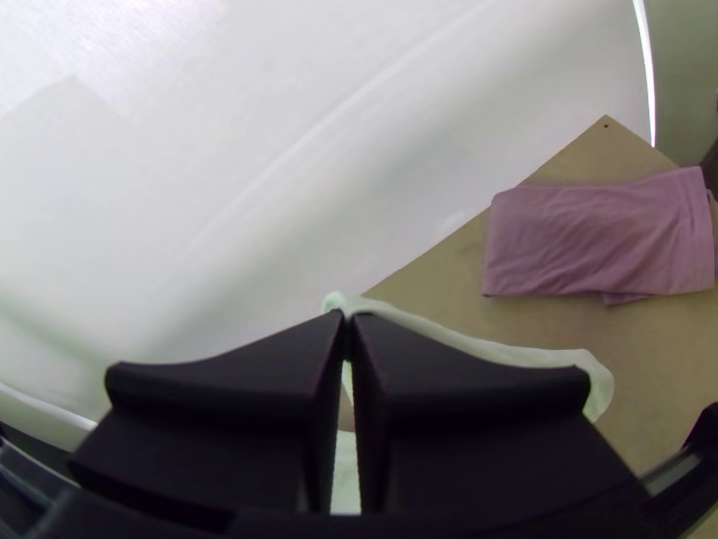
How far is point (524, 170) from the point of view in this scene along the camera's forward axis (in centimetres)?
50.8

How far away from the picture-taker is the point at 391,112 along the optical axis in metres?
0.398

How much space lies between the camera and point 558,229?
1.140ft

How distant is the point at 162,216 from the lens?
0.418 meters

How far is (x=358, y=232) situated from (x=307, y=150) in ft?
0.521

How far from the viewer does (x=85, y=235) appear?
1.301ft

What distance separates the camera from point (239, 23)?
278 millimetres

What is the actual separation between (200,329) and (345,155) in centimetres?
42.6

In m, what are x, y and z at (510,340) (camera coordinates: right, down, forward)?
(0.174, 0.086, 0.364)

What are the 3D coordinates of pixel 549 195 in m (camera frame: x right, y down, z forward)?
(0.238, -0.086, 0.370)

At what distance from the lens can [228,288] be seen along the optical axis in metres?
0.541

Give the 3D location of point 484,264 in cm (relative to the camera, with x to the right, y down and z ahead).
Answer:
(15.3, -0.4, 40.0)

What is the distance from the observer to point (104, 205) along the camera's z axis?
37.7cm

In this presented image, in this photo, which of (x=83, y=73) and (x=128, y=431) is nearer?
(x=128, y=431)

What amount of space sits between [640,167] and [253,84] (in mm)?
502

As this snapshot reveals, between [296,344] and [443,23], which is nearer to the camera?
[296,344]

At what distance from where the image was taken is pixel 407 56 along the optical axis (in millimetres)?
348

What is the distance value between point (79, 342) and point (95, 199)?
0.405 m

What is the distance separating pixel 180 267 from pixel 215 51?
1.076ft

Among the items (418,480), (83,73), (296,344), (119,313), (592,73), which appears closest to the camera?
(418,480)

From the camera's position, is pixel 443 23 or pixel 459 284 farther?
pixel 459 284

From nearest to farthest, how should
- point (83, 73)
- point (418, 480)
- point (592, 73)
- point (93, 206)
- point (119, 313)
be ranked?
point (418, 480) → point (83, 73) → point (93, 206) → point (592, 73) → point (119, 313)

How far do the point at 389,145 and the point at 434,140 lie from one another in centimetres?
6.6
